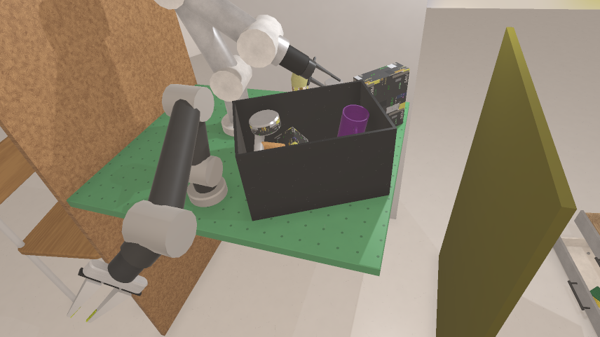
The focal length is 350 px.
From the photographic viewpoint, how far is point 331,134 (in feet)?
3.622

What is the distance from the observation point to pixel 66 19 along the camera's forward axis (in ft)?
3.214

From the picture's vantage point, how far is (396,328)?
1.560m

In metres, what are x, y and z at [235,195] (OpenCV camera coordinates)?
(-0.185, 0.079, 1.005)

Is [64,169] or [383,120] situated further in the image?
[64,169]

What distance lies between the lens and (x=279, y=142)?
965mm

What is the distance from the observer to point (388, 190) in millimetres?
944

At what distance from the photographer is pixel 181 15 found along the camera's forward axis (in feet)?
3.302

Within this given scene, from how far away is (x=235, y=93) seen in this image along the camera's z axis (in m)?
1.127

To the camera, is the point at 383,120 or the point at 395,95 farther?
the point at 395,95

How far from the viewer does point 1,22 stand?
2.725 feet

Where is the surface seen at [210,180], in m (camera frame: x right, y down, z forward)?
(-0.238, 0.032, 0.932)

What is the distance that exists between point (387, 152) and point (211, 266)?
4.535ft

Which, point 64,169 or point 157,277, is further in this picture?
point 157,277

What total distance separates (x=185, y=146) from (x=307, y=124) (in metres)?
0.436

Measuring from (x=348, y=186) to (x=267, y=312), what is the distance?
1043mm

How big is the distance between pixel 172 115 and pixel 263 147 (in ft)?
0.795
